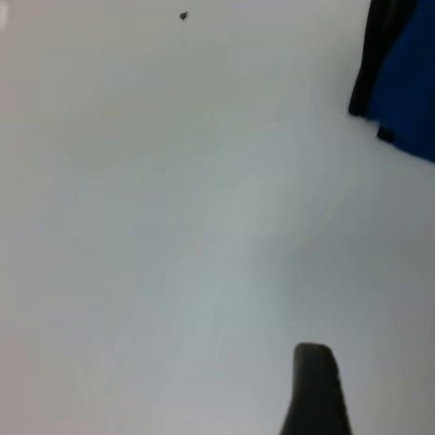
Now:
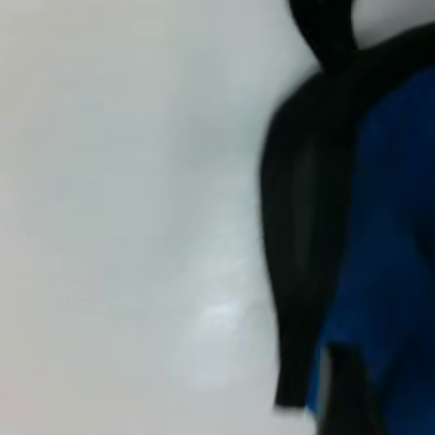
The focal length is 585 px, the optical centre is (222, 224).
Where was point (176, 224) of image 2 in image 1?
[331, 39]
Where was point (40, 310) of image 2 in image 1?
[231, 92]
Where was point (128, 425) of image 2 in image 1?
[262, 195]
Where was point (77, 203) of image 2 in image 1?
[276, 18]
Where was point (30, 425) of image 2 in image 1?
[195, 187]
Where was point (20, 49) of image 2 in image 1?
out of view
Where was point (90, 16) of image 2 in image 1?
out of view
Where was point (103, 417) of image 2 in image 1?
[247, 185]
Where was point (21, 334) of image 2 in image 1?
[213, 110]
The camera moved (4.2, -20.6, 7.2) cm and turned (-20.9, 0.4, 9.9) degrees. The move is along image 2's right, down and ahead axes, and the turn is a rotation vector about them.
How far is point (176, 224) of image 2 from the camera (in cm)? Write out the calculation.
In image 1: (331, 39)
Lens distortion: small
With the camera's turn undone = (331, 39) rotated by (20.9, -0.4, -9.9) degrees = (289, -260)
Disparity in y = -260 - 224 = -484 px
Pixels from centre = -260 - 224 = -484 px
Depth = (focal length * move down - pixels from centre * move ahead) / disparity = (585 * (-20.6) - (-484) * 7.2) / (-484) = (-12051 - (-3484.8)) / (-484) = -8566.2 / (-484) = 17.7 cm
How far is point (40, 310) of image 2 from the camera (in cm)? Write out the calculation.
In image 1: (231, 92)
Lens distortion: small
With the camera's turn undone = (231, 92) rotated by (20.9, -0.4, -9.9) degrees = (181, -163)
Disparity in y = -163 - 310 = -473 px
Pixels from centre = -163 - 224 = -387 px
Depth = (focal length * move down - pixels from centre * move ahead) / disparity = (585 * (-20.6) - (-387) * 7.2) / (-473) = (-12051 - (-2786.4)) / (-473) = -9264.6 / (-473) = 19.6 cm
